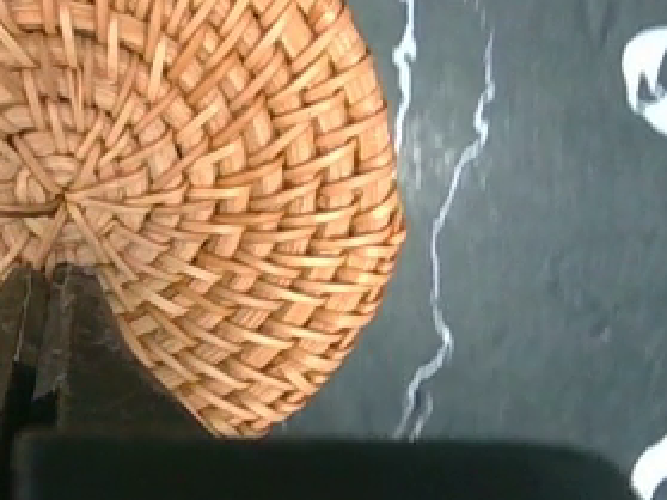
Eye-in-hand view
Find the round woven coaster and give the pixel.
(56, 63)

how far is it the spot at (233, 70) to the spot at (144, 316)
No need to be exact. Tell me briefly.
I'd say 4 cm.

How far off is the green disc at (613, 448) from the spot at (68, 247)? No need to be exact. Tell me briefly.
I can't tell, because I don't see any green disc.

